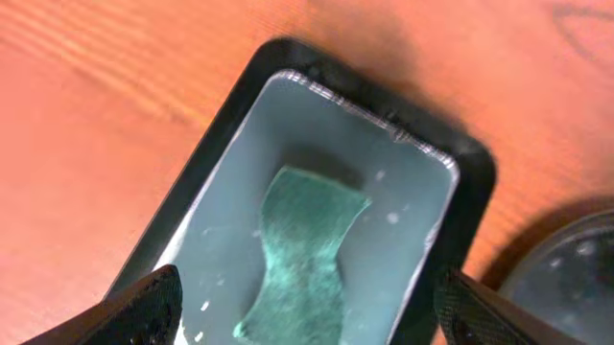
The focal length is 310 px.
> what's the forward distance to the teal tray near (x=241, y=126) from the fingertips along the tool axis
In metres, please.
0.154 m
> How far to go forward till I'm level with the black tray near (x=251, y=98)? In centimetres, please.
16.4 cm
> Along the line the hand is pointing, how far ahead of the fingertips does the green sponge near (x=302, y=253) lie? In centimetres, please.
8.6 cm
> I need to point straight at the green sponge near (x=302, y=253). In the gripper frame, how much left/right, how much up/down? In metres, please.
left 0.004 m and down 0.062 m
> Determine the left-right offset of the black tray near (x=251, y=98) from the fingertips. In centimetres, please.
left 4.3 cm
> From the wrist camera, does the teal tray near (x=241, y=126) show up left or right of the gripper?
left
